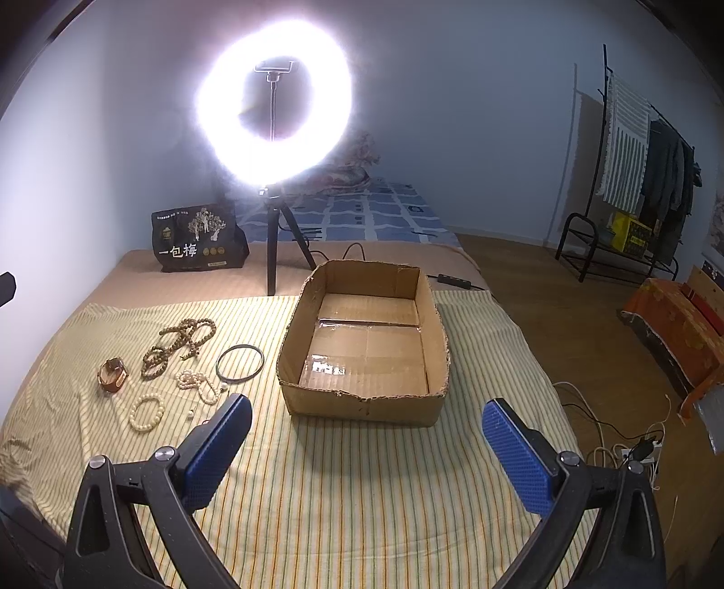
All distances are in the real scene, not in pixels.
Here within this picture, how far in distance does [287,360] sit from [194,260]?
426mm

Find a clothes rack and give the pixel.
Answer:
[604, 113]

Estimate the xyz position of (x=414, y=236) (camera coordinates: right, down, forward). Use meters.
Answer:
(0.145, -0.230, 0.784)

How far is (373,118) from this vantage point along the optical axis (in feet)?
4.525

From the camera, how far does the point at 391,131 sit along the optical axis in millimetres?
1428

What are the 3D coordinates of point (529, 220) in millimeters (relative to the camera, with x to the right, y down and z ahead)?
(1237, -711, 1742)

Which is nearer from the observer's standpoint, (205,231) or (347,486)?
(347,486)

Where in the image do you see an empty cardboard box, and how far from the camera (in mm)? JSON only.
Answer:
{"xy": [367, 348], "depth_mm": 377}

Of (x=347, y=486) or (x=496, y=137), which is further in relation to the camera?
(x=496, y=137)

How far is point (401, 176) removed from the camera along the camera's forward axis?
1608 millimetres

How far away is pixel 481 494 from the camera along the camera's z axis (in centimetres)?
21.7

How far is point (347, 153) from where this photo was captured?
1.051 meters

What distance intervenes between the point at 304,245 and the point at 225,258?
18.9 centimetres

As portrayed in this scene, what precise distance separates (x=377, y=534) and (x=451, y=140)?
188.6 centimetres

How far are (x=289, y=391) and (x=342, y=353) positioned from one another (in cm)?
12.7

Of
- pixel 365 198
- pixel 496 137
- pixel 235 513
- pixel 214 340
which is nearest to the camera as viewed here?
pixel 235 513

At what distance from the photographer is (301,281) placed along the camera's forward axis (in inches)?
21.11

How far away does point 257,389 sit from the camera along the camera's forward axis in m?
0.313

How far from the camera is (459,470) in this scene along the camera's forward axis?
9.53 inches
